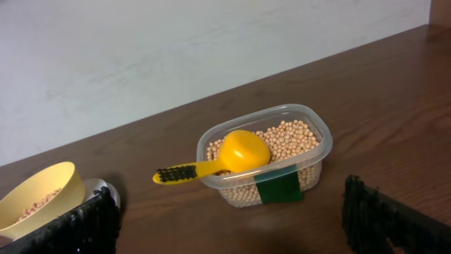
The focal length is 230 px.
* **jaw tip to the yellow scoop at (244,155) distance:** 17.5 cm
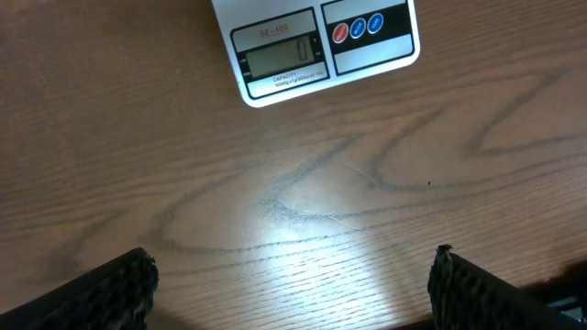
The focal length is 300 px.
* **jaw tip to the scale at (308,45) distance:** 19.0 cm
